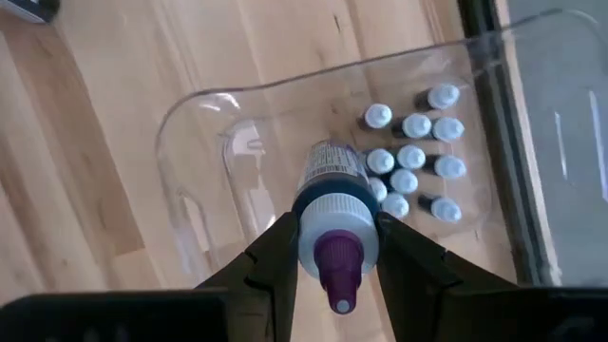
> Give the depth of the point at 99,254 relative to the camera. I need it in cm. Roughly is fine. Format: JSON
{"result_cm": 26}
> does the point at 543,137 exceed 16 centimeters in distance from the camera
Format: JSON
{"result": true}
> I'm trying to figure out if the point at 354,281 or the point at 28,147 is closer to the camera. Which? Format: JSON
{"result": "point at 354,281"}
> Can you measure the point at 200,21 to the point at 354,281, in cm? Roughly is fine. Format: JSON
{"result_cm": 24}
> How far does the point at 200,21 lie from the point of view of this shot, in cm? Roughly is fine. Format: JSON
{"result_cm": 25}
> Roughly how far is the point at 99,254 from the point at 28,147 in the actual scene, in cm? Roughly is fine. Format: JSON
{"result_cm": 10}
> Range to the point at 83,133, in cm? Roughly is fine. Format: JSON
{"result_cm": 25}
